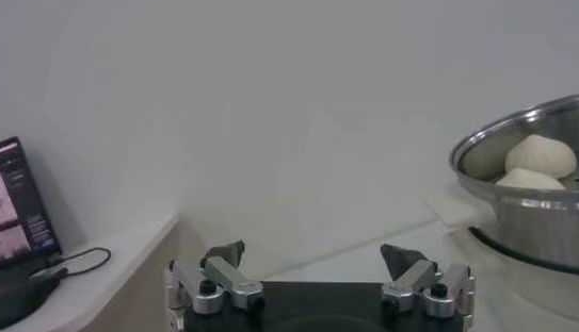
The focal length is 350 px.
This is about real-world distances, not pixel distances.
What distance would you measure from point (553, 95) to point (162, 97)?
74.7 centimetres

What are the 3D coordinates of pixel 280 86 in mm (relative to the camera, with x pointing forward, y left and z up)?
(673, 16, 152)

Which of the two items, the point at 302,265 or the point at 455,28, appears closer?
the point at 455,28

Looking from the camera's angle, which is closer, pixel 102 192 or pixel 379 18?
pixel 379 18

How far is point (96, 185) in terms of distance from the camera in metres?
0.738

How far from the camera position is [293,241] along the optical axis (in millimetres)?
743

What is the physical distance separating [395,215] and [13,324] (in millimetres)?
640

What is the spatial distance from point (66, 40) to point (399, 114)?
2.142ft

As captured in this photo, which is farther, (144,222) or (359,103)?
(144,222)

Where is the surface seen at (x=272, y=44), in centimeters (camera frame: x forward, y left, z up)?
(65.6, 3.1, 22.8)

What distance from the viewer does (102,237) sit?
743 millimetres

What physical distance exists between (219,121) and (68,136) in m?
0.310

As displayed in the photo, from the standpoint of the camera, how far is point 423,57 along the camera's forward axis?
0.644m

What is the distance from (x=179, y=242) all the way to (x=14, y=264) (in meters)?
0.328

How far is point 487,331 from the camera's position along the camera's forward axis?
422 millimetres

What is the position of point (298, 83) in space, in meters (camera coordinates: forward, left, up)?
(0.670, -0.017, 0.158)

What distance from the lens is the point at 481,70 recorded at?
64.2 centimetres

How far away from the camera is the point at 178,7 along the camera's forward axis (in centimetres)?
65.0

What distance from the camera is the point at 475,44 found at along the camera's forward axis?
632mm

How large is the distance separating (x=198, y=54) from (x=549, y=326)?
25.71 inches

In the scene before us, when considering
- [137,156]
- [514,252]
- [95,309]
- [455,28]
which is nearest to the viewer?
[514,252]

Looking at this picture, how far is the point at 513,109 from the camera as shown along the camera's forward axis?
0.652 m

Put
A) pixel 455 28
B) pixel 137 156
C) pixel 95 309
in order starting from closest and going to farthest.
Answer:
pixel 95 309 → pixel 455 28 → pixel 137 156
